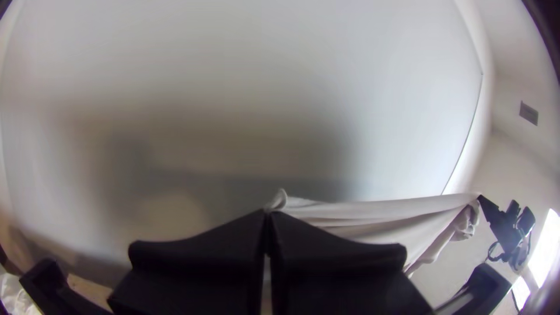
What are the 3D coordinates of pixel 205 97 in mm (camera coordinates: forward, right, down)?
(250, -81, -85)

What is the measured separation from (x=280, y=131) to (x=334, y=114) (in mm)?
89

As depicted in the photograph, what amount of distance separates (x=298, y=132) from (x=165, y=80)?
20.4 centimetres

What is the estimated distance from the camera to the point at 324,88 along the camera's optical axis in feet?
0.897

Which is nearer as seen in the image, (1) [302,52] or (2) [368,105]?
(1) [302,52]

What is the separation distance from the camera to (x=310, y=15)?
232mm

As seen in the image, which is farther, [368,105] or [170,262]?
[368,105]

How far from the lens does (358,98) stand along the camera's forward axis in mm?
285

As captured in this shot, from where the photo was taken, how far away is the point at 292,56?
251 mm

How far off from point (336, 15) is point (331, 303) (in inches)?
13.01

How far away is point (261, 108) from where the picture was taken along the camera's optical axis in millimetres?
268

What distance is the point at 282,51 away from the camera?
0.812 feet

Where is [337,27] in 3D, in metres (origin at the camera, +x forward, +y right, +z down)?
(0.239, 0.107, -0.201)

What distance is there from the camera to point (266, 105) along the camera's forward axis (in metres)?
0.269

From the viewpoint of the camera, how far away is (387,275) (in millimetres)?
40

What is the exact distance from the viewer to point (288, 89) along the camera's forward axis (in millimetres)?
266

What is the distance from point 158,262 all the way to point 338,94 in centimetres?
30.3

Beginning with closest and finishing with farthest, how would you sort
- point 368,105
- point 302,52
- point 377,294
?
point 377,294, point 302,52, point 368,105

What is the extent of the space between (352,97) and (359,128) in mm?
53

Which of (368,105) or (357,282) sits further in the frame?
(368,105)

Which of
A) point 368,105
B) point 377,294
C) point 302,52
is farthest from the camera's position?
point 368,105

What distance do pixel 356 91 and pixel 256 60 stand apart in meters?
0.161

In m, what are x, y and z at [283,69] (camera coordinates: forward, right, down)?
(0.257, 0.025, -0.127)
